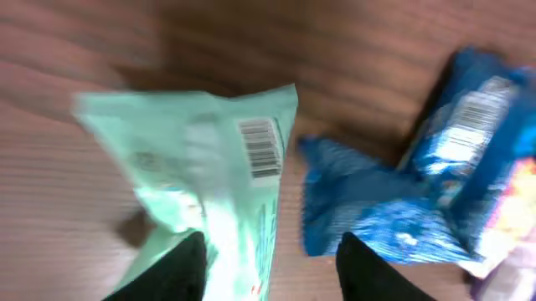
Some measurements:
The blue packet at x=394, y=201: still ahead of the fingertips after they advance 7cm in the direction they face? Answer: Nope
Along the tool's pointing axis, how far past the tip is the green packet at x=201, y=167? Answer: 1.6cm
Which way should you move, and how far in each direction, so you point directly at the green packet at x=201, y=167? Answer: Left by 2.4cm, up by 2.3cm
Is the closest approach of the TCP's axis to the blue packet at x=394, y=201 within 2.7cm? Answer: Nope
